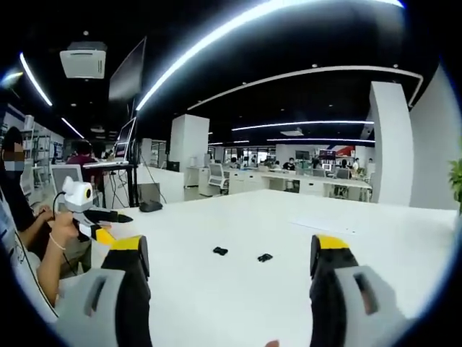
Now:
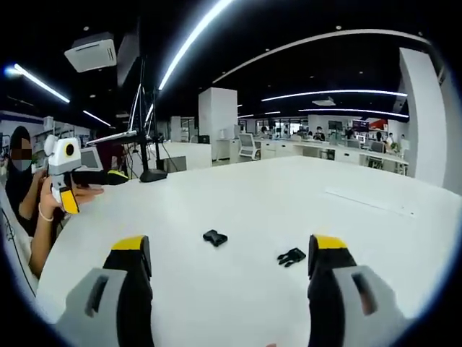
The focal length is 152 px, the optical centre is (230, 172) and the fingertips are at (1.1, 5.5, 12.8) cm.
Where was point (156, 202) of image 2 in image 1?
[157, 229]
